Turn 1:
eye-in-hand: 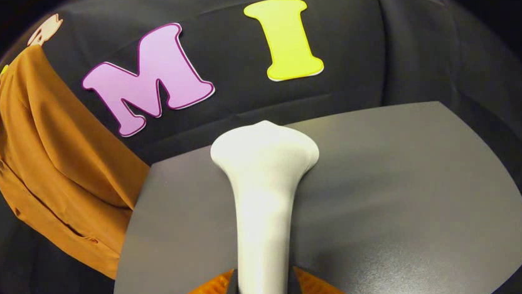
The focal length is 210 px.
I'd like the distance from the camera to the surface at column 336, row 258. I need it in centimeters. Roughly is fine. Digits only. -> 13
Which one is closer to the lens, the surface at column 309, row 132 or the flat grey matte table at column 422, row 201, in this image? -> flat grey matte table at column 422, row 201
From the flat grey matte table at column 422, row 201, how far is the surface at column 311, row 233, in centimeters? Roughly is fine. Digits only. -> 11
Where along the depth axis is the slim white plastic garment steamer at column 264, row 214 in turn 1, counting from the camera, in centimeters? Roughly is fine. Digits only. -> 14
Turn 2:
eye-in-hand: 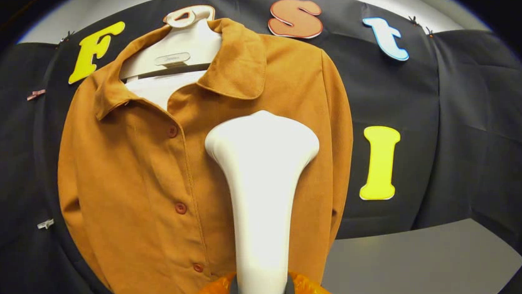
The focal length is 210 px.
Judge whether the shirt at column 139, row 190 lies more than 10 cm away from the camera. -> yes
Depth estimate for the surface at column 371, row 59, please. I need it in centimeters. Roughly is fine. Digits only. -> 62
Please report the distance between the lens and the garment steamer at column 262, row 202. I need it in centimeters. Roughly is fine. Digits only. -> 12
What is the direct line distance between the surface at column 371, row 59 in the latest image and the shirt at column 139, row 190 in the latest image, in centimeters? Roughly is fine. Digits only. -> 82
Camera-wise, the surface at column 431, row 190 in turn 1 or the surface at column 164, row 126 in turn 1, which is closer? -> surface at column 431, row 190 in turn 1
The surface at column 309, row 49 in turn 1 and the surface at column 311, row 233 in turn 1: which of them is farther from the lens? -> surface at column 309, row 49 in turn 1
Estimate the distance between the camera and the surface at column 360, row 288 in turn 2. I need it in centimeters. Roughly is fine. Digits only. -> 19
